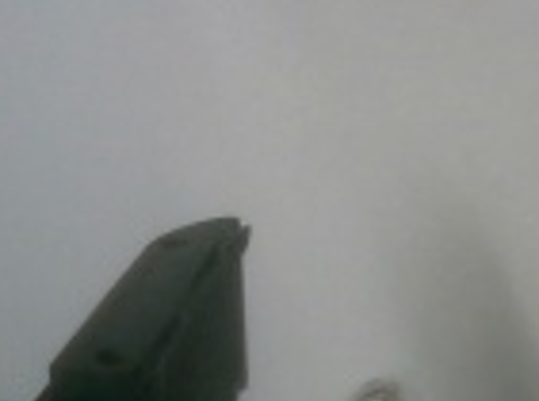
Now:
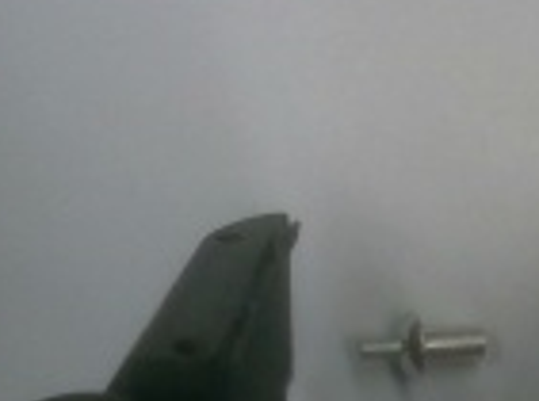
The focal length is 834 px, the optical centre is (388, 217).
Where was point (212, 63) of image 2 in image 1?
[116, 251]
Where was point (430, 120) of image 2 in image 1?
[284, 276]
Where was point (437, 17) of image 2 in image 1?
[284, 197]
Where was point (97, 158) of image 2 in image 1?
[31, 335]
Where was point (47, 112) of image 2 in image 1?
out of view
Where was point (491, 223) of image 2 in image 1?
[337, 351]
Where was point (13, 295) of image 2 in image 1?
out of view
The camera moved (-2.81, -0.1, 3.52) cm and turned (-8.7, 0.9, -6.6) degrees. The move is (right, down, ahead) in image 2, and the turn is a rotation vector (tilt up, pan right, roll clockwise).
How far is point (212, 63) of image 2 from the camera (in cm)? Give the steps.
Match in image 1: (116, 251)
Lens distortion: small
Without the rotation = (116, 251) rotated by (8.7, -0.9, 6.6) degrees = (104, 91)
Disparity in x = 104 - 212 = -108 px
Pixels from centre = 104 - 388 = -284 px
Depth = (focal length * move right - pixels from centre * move ahead) / disparity = (834 * (-2.81) - (-284) * 3.52) / (-108) = (-2343.54 - (-999.68)) / (-108) = -1343.86 / (-108) = 12.4 cm
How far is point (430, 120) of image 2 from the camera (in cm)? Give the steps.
Match in image 1: (284, 276)
Lens distortion: small
Without the rotation = (284, 276) rotated by (8.7, -0.9, 6.6) degrees = (272, 136)
Disparity in x = 272 - 430 = -158 px
Pixels from centre = 272 - 388 = -116 px
Depth = (focal length * move right - pixels from centre * move ahead) / disparity = (834 * (-2.81) - (-116) * 3.52) / (-158) = (-2343.54 - (-408.32)) / (-158) = -1935.22 / (-158) = 12.2 cm
